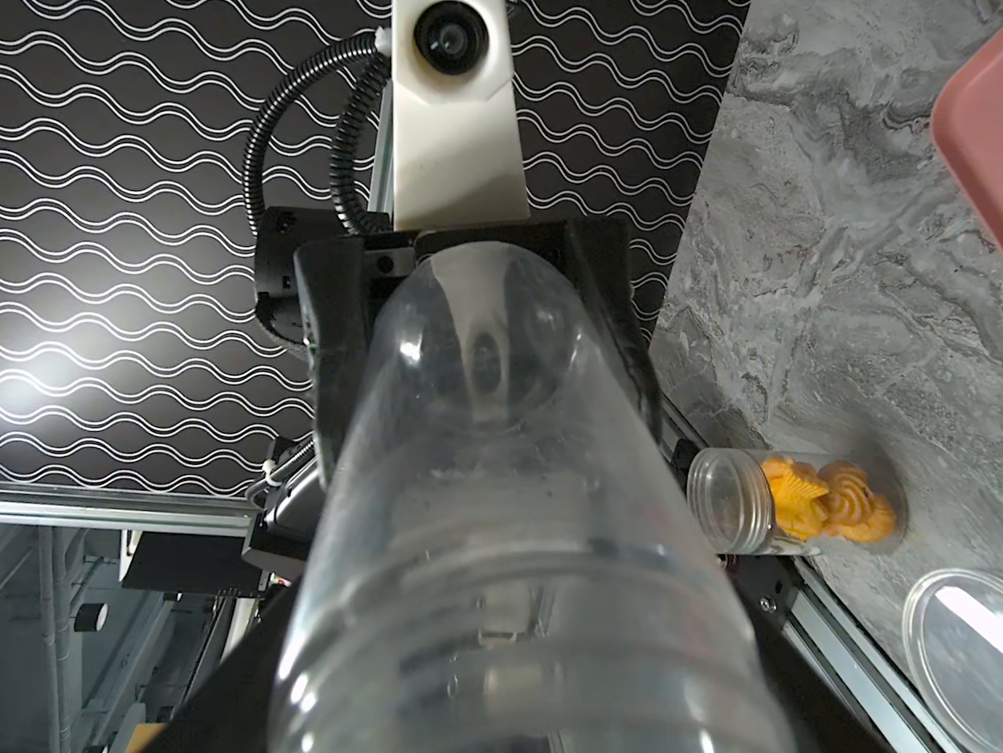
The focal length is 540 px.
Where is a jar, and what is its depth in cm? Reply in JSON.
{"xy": [770, 502], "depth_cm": 37.5}
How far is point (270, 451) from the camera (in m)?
0.727
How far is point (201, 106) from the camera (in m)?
0.605
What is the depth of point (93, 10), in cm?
56.2
